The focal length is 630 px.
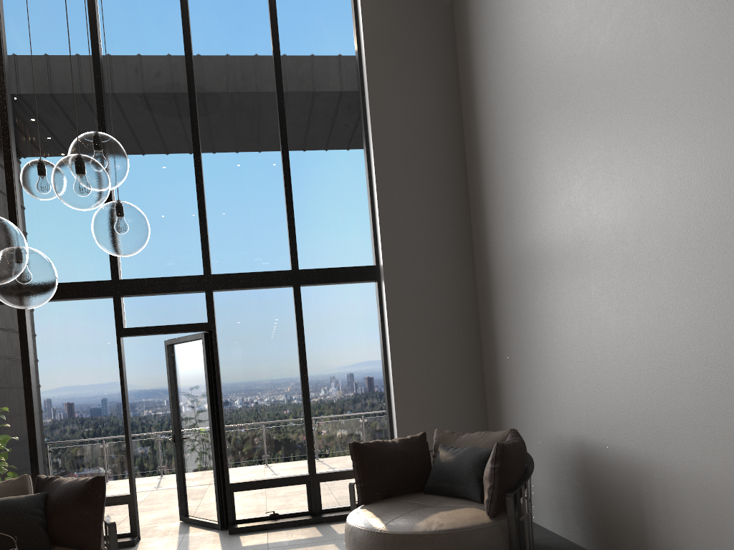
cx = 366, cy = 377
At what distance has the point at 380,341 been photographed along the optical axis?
647 centimetres

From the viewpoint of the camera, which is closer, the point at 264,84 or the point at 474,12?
the point at 474,12

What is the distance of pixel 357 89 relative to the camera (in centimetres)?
649

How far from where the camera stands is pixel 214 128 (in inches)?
246

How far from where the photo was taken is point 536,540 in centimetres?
494

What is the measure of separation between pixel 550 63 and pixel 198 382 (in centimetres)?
426

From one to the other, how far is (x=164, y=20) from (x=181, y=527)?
200 inches

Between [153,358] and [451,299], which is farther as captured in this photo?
[153,358]

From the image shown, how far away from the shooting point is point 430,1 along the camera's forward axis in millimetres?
6348

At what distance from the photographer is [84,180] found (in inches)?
82.3

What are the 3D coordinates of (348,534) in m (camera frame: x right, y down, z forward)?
(-0.13, 1.13, 4.49)

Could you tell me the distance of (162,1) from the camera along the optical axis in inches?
243

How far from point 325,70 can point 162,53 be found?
63.2 inches

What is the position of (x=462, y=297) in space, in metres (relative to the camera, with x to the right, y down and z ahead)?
(0.97, -0.81, 6.38)

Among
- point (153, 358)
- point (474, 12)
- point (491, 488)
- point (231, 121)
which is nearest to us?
point (491, 488)

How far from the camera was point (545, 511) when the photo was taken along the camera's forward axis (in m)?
5.25

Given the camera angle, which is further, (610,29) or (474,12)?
(474,12)

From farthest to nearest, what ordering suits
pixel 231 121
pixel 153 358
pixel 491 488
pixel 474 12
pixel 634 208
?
pixel 153 358, pixel 231 121, pixel 474 12, pixel 491 488, pixel 634 208

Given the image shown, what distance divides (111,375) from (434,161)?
12.6 feet

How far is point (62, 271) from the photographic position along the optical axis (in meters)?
5.99

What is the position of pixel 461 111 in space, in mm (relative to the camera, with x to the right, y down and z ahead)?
(968, -2710, 6394)

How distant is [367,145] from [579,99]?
8.78ft

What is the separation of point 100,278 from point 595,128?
456 centimetres
